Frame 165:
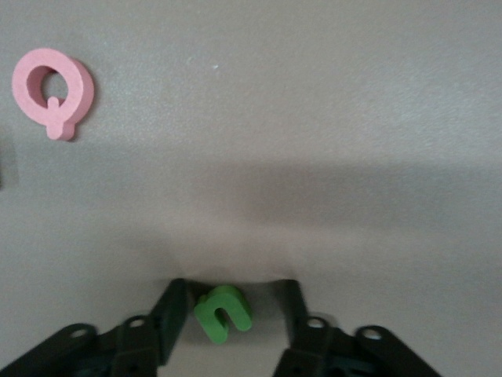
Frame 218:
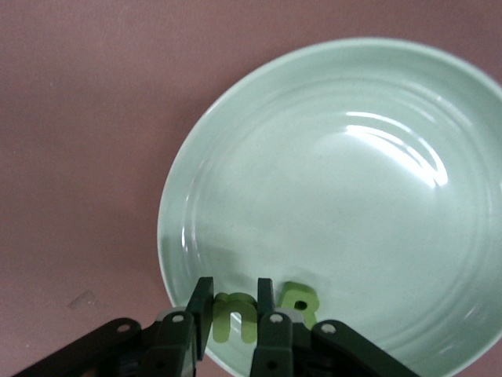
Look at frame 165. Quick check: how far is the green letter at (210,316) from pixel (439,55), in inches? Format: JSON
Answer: {"answer_in": 6.3}
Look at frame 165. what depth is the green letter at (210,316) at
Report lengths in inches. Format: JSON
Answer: {"answer_in": 5.8}
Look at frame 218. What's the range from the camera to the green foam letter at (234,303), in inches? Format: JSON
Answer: {"answer_in": 5.7}
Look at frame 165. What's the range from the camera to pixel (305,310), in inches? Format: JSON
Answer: {"answer_in": 5.0}
